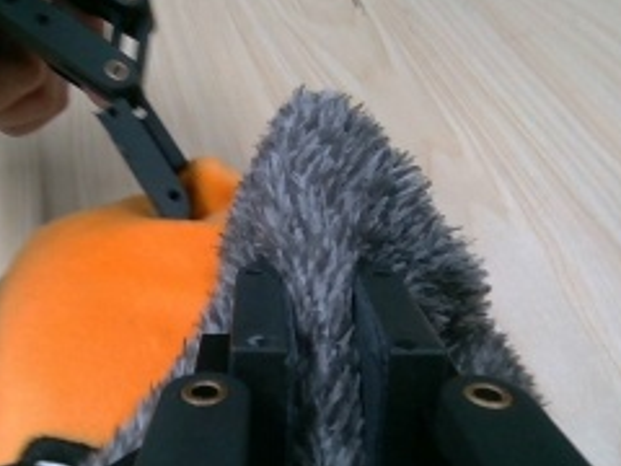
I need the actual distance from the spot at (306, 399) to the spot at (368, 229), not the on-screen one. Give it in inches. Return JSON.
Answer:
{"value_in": 1.2}
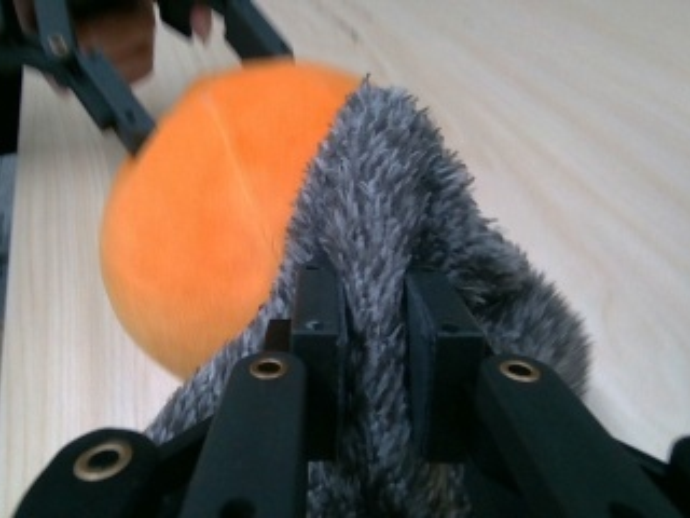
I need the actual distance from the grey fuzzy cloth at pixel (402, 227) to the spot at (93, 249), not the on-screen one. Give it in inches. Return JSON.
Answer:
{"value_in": 8.3}
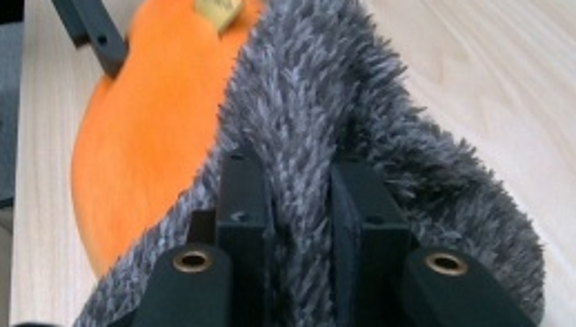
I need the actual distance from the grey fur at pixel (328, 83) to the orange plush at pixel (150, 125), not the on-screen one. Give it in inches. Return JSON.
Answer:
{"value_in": 2.3}
